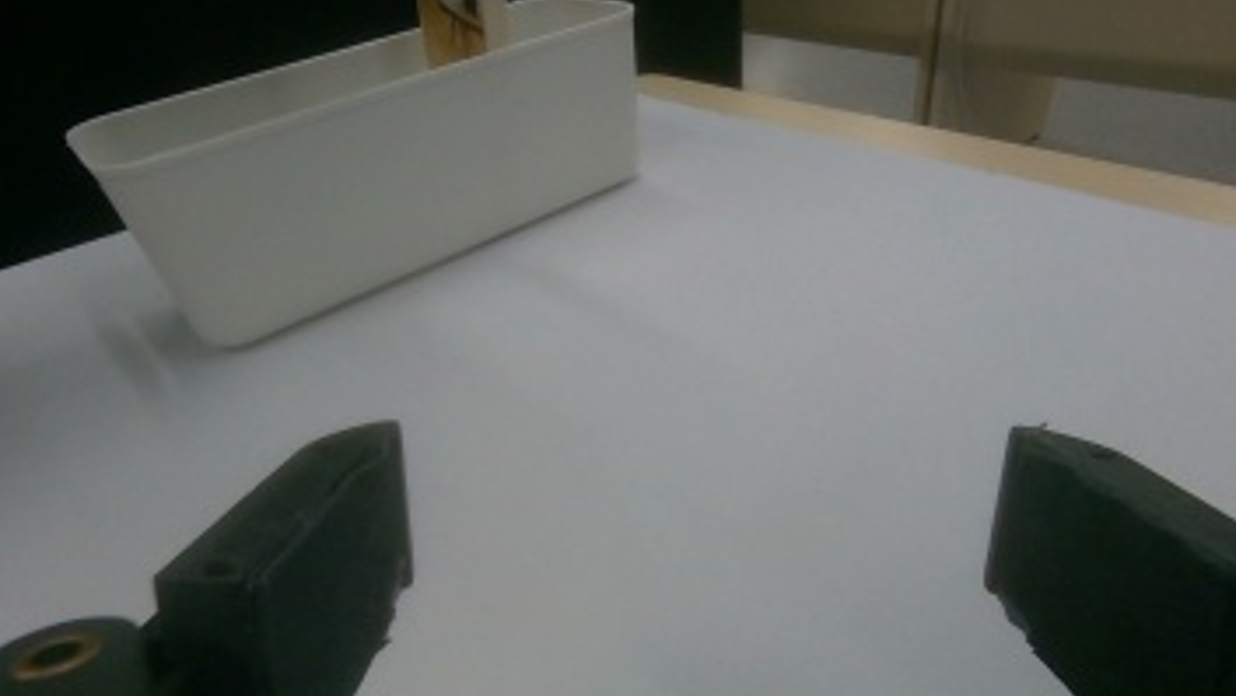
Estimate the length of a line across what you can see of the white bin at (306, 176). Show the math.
Real span ≈ 25.6 cm
Edge pixels: (136, 240), (632, 102)
Span in the image = √((632 − 136)² + (240 − 102)²) = 515 px
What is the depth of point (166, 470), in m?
0.297
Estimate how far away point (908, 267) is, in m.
0.350
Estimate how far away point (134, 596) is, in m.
0.246
